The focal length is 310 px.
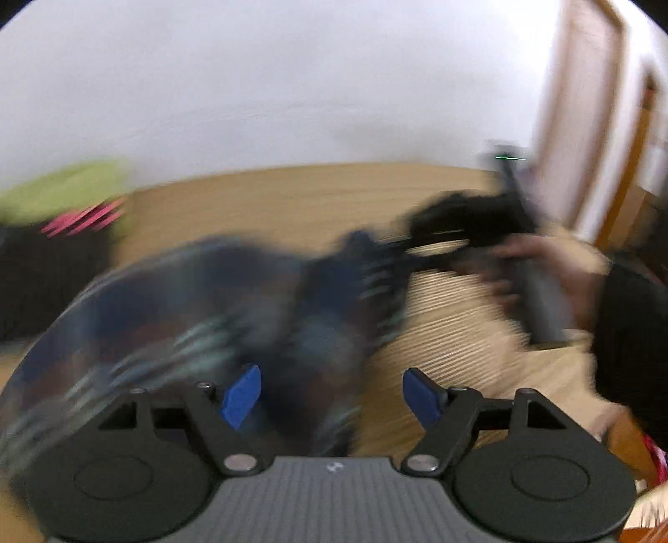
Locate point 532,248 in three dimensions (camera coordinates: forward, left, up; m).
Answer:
(0.226, -0.169, 0.035)

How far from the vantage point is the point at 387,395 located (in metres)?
0.306

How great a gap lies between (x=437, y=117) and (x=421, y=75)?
0.582ft

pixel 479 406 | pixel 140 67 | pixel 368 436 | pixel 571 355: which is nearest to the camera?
pixel 479 406

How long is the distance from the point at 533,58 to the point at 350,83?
2.931 ft

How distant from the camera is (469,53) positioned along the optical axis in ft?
2.592

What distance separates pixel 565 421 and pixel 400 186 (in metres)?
0.752

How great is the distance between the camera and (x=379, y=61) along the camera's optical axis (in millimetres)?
757

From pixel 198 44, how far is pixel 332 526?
93.7 centimetres

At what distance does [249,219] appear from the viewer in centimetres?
56.3

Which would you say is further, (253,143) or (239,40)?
(253,143)

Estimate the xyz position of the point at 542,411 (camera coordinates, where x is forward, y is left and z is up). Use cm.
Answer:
(7.4, -6.3, -3.7)

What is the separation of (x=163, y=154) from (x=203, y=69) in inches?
10.64

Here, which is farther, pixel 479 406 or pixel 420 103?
pixel 420 103

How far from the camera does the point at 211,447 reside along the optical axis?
0.202 ft

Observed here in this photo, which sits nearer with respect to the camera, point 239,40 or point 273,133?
point 239,40

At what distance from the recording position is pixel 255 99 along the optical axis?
0.734 meters

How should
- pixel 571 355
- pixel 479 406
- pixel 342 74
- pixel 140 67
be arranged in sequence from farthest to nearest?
1. pixel 342 74
2. pixel 140 67
3. pixel 571 355
4. pixel 479 406

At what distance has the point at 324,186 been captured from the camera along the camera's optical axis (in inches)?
27.47

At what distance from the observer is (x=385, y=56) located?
749 millimetres

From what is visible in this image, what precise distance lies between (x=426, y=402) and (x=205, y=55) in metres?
0.909

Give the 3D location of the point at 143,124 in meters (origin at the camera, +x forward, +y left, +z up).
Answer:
(0.653, 0.535, 0.463)

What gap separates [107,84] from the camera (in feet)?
1.721
